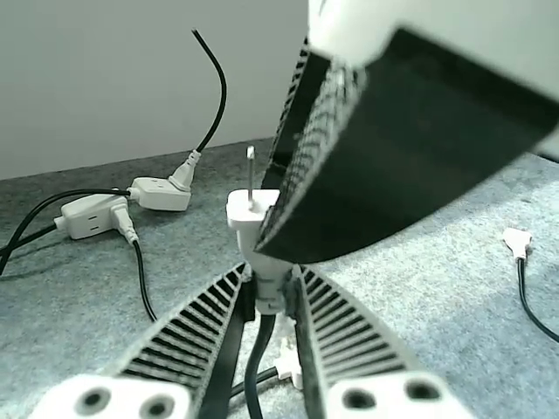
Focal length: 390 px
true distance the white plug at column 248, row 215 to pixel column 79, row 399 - 5.6cm.
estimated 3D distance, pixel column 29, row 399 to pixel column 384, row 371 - 21.9cm.
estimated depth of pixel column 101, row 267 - 31.2cm.
